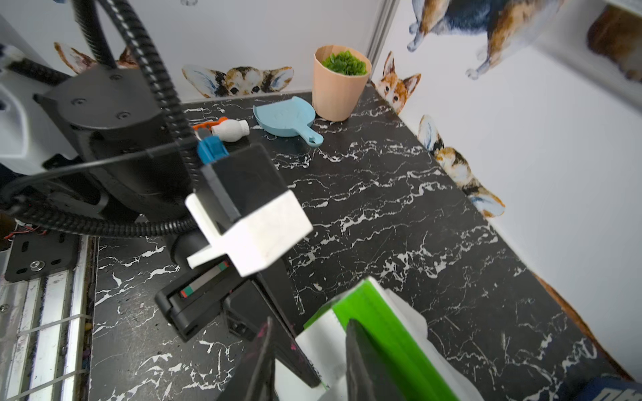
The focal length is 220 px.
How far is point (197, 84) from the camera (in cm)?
58.9
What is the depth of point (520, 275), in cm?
42.0
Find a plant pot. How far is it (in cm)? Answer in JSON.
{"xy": [337, 89], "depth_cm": 49.7}
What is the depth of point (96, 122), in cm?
11.9
